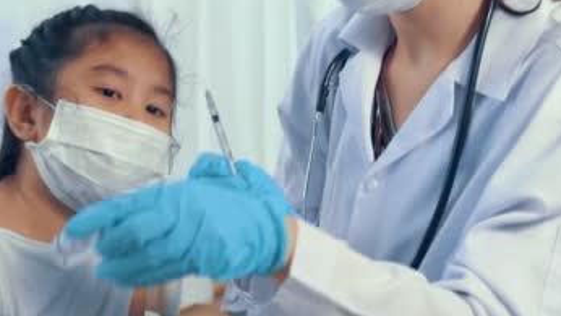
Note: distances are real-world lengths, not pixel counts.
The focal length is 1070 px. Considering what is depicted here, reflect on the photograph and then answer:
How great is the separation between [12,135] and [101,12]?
187 mm

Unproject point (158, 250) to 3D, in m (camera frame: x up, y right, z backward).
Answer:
(-0.07, -0.09, -0.81)

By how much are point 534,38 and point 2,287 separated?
651 mm

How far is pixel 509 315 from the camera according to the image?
0.96 meters

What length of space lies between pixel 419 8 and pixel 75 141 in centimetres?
42

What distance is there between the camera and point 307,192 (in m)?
1.38

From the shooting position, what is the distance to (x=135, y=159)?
4.05 feet

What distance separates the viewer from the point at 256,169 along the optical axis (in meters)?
0.95

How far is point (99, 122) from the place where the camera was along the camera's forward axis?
1.22 m

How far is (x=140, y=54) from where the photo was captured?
128 cm

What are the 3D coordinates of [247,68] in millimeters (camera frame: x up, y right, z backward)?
(204, -76, -2442)

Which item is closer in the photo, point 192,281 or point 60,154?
point 60,154

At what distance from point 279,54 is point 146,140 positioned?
1279 mm

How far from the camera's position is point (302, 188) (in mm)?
1415

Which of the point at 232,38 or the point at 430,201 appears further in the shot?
the point at 232,38

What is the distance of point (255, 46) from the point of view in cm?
242

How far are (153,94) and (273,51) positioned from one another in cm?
123

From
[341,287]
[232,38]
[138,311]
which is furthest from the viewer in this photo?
[232,38]

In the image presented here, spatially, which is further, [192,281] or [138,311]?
[192,281]

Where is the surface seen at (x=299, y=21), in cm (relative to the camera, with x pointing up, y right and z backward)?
(32, 4, -248)

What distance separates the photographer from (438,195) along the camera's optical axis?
1164mm

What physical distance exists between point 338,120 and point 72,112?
321mm

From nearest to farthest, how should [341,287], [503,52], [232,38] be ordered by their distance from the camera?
[341,287]
[503,52]
[232,38]
